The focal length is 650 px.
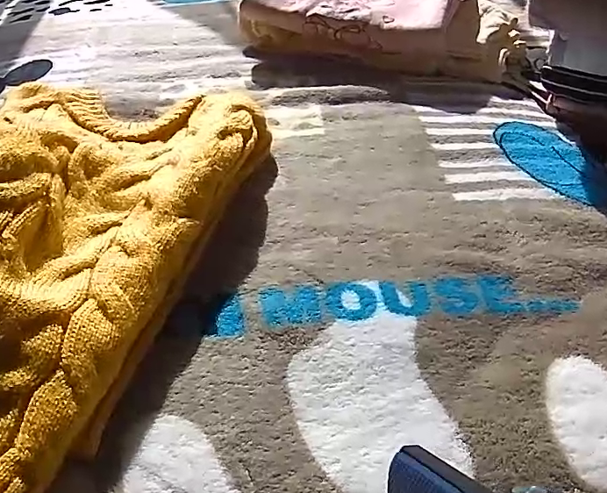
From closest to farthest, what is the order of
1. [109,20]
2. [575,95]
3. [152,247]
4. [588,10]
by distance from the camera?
[152,247] → [588,10] → [575,95] → [109,20]

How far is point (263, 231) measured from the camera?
414 mm

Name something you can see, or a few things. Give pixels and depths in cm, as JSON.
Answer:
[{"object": "Mickey Mouse blanket", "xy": [404, 403], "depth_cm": 31.1}]

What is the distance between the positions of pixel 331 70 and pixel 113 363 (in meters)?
0.396

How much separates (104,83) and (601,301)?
0.472 metres

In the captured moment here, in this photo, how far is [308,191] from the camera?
0.447 meters

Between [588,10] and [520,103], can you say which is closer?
[588,10]

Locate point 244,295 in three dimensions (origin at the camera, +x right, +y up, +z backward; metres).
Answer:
(-0.033, -0.027, -0.369)

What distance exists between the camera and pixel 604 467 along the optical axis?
27.6 centimetres

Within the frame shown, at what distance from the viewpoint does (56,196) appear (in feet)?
1.153

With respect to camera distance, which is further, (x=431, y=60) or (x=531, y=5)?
(x=431, y=60)

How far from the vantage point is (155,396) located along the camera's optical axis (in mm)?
312

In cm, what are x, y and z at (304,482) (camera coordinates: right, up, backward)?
(0.3, -10.4, -27.6)

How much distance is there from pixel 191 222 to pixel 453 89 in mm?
320

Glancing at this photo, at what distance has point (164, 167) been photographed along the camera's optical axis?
0.407 m

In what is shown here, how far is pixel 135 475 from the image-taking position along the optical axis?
0.277 meters

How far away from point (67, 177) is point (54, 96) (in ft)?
0.465

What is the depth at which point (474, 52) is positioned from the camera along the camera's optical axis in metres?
0.584
